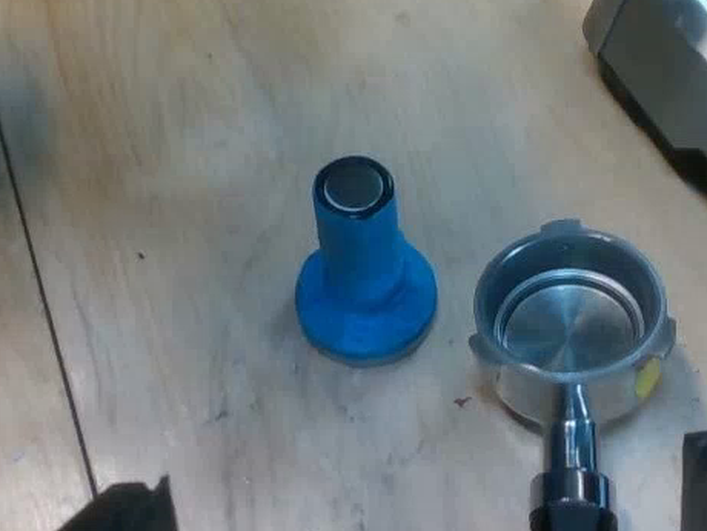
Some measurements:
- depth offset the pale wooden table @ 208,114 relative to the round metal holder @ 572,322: 0.09m.
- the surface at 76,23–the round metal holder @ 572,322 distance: 0.27m.
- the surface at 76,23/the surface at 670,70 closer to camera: The surface at 670,70.
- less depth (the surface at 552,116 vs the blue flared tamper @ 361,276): The blue flared tamper @ 361,276.
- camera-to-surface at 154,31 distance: 0.43m.
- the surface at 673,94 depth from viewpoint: 0.34m.
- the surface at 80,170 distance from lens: 0.39m.
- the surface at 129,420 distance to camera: 0.32m.
